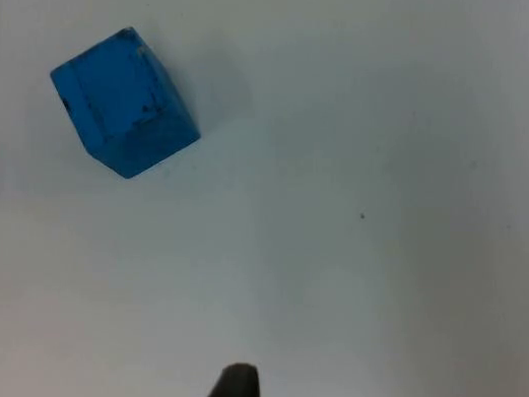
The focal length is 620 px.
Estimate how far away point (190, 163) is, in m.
0.348
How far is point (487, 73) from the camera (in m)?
0.331
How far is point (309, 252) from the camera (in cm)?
32.9
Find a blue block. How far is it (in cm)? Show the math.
Pixel: (125, 103)
Edges: (91, 48), (156, 163)
Size in pixels = √((156 - 91)² + (163 - 48)²) = 132 px
Actual size ≈ 6.8 cm
Depth = focal length × actual size / size in pixels = 620 × 6.8 / 132 = 31.9 cm
